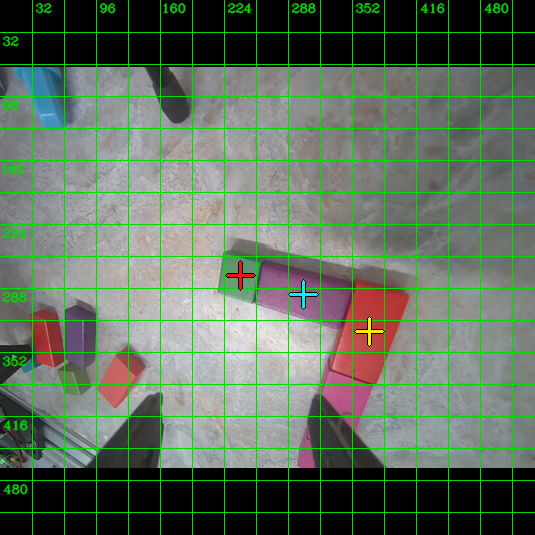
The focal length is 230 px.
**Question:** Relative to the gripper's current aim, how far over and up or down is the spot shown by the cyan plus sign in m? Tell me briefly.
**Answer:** Shift 0.047 meters to the right and 0.001 meters up.

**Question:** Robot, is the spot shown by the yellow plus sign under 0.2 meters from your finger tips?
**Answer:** yep

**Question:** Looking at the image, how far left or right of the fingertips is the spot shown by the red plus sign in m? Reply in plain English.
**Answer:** 0.003 meters to the right to line up with the spot shown by the red plus sign.

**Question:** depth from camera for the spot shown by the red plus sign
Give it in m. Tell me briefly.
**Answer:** Roughly 0.175 meters.

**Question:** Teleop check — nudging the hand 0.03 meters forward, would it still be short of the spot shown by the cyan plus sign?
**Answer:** yep

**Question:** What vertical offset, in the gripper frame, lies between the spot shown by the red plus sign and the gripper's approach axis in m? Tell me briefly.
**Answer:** 0.006 meters up relative to the gripper axis.

